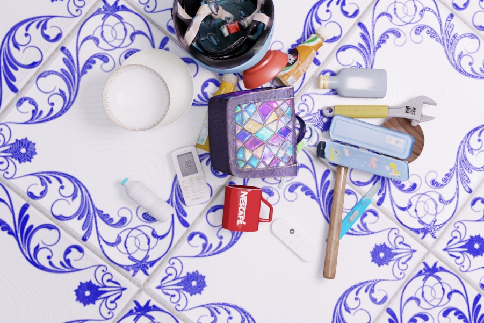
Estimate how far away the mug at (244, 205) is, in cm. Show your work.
Edge pixels: (223, 208), (273, 208)
Real size across the line of sight ≈ 11.6 cm
Size in the image = 273 − 223 = 50 px
Focal length ≈ 490 px
Depth = focal length × real size ÷ size in the image = 490 × 11.6 ÷ 50 = 113.7 cm
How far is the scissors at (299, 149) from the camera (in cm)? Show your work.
Edge pixels: (310, 125), (281, 189)
Real size across the line of sight ≈ 16.9 cm
Size in the image = √((310 − 281)² + (189 − 125)²) = 70 px
Depth = focal length × real size ÷ size in the image = 490 × 16.9 ÷ 70 = 118.3 cm
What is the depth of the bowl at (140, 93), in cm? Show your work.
Edge pixels: (102, 97), (170, 97)
Real size across the line of sight ≈ 15.0 cm
Size in the image = 170 − 102 = 68 px
Depth = focal length × real size ÷ size in the image = 490 × 15.0 ÷ 68 = 108.1 cm
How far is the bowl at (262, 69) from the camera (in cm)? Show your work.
Edge pixels: (245, 87), (284, 52)
Real size across the line of sight ≈ 11.8 cm
Size in the image = √((284 − 245)² + (87 − 52)²) = 52 px
Depth = focal length × real size ÷ size in the image = 490 × 11.8 ÷ 52 = 111.2 cm
